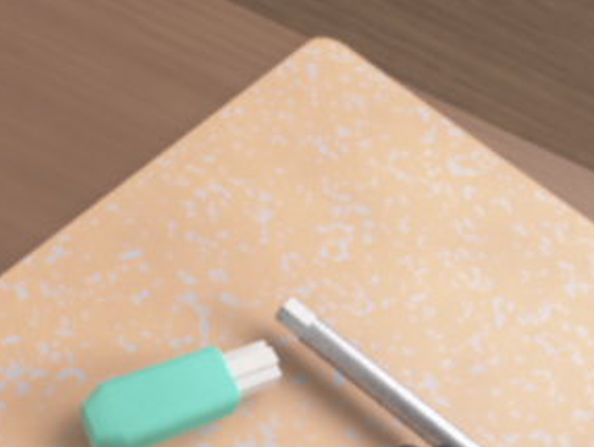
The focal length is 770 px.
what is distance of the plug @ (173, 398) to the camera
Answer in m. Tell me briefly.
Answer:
The estimated depth of the plug @ (173, 398) from the camera is 0.193 metres.
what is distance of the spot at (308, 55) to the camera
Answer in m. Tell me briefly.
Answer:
The estimated depth of the spot at (308, 55) from the camera is 0.316 metres.
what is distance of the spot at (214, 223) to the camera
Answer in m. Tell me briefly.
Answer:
The estimated depth of the spot at (214, 223) from the camera is 0.249 metres.
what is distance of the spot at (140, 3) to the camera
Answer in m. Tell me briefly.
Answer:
The estimated depth of the spot at (140, 3) from the camera is 0.305 metres.
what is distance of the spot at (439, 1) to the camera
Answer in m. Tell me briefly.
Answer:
The estimated depth of the spot at (439, 1) from the camera is 1.852 metres.
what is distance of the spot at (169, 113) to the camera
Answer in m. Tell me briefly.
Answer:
The estimated depth of the spot at (169, 113) from the camera is 0.275 metres.
